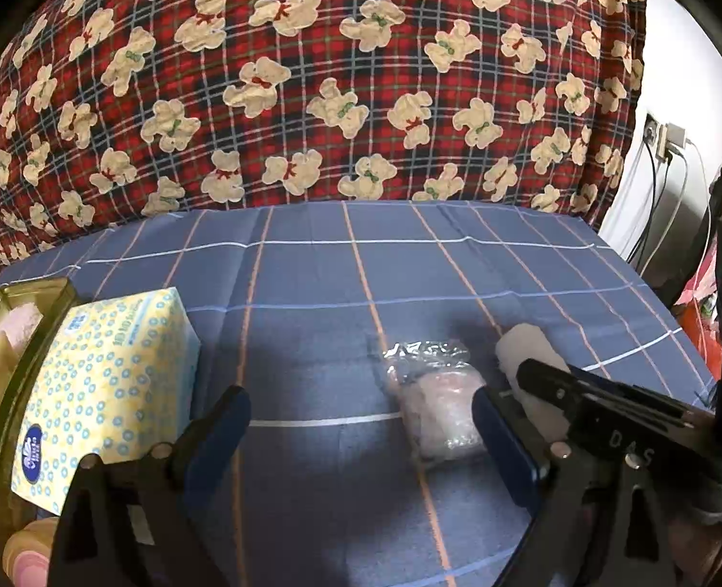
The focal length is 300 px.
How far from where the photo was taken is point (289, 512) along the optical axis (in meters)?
0.10

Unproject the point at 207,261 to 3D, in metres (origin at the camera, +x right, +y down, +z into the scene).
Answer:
(-0.144, -0.031, 0.248)

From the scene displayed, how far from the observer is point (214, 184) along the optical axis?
31.9 cm

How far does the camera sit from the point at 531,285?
253mm

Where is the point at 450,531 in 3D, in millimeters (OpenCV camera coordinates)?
(42, 110, 98)

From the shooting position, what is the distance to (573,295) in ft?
0.81

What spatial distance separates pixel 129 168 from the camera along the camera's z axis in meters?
0.26

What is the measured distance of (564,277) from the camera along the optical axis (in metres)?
0.27

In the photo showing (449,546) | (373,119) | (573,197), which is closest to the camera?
(449,546)

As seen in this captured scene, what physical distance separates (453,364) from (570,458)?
0.345 ft

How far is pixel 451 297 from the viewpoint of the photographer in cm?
23.0

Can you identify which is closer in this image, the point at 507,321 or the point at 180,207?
the point at 507,321

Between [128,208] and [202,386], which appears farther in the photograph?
[128,208]

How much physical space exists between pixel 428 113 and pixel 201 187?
11.74 inches

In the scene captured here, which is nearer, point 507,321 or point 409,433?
point 409,433

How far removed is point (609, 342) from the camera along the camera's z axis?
0.646 ft

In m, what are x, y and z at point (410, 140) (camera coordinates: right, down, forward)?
(0.063, -0.196, 0.334)

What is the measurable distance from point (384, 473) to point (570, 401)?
9.6cm

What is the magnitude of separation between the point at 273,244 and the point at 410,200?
212 mm

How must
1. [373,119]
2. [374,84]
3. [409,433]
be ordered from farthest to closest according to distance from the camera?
[373,119]
[374,84]
[409,433]

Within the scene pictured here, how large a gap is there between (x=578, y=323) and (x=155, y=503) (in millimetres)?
301

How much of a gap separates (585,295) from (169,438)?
36.8 cm

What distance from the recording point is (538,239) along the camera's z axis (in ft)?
1.10
